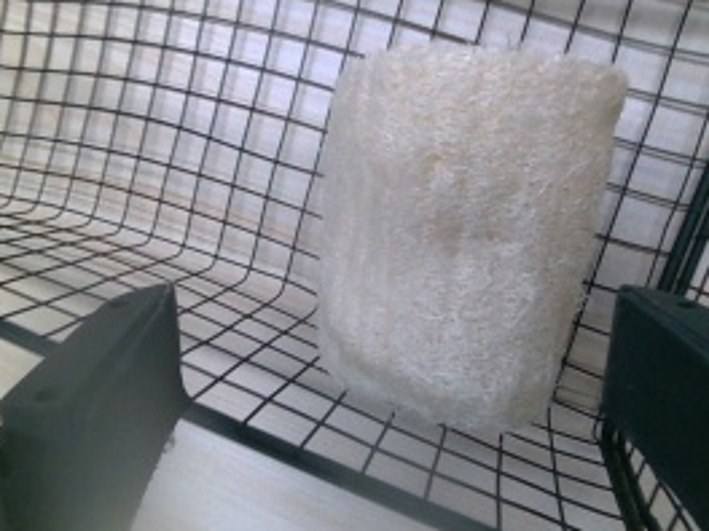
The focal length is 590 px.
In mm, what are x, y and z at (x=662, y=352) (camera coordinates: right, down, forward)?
(43, 12, 82)

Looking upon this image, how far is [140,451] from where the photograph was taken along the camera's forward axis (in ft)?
0.259

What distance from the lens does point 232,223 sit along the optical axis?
19.6 centimetres

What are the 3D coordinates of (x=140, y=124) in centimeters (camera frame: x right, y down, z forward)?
(-7.5, -5.0, 20.5)

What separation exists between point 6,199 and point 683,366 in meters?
0.237

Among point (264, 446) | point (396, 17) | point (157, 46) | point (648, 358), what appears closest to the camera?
point (648, 358)

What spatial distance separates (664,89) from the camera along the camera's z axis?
0.518 feet

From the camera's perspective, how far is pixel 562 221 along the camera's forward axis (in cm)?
11.8

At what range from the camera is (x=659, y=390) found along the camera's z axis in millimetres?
82

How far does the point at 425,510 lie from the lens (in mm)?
104

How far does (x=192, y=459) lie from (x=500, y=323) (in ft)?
0.461

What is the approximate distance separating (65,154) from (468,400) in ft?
0.579

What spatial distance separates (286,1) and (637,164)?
0.116 metres

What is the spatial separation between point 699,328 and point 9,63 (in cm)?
24.3

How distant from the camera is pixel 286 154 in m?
0.190

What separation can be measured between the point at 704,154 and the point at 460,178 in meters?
0.085

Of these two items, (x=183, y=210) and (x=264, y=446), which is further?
(x=183, y=210)

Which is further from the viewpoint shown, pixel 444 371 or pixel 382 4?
pixel 382 4

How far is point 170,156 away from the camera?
0.203 metres

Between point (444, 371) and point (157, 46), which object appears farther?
point (157, 46)

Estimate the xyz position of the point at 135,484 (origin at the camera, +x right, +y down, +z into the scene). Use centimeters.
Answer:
(-3.0, 3.0, 7.7)

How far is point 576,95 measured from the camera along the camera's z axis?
0.112 meters

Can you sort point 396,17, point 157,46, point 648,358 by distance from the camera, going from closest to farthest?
1. point 648,358
2. point 396,17
3. point 157,46
